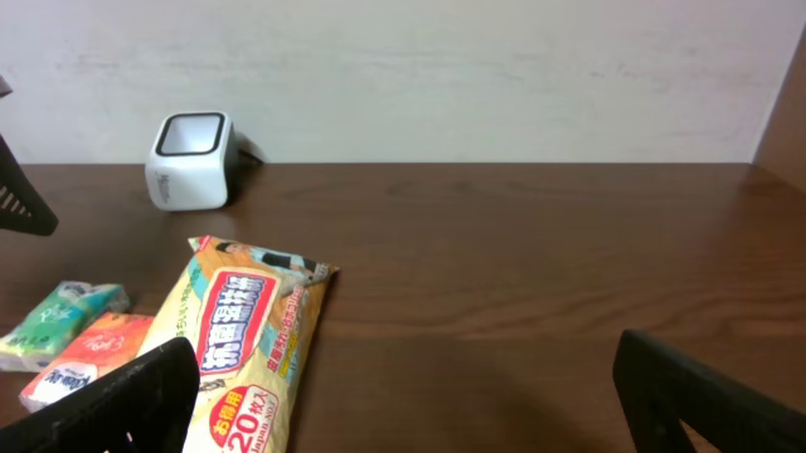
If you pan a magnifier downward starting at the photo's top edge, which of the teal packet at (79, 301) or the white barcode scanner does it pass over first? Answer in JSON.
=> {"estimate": "the white barcode scanner"}
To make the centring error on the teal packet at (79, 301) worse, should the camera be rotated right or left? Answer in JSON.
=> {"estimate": "right"}
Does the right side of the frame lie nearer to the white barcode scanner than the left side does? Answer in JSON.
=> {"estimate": "no"}
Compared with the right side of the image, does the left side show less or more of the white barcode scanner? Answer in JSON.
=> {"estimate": "more"}
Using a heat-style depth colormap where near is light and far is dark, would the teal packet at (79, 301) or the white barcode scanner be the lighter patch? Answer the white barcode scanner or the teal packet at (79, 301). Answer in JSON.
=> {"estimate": "the teal packet"}
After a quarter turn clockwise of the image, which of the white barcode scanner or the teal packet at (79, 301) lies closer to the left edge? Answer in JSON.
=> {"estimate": "the teal packet"}
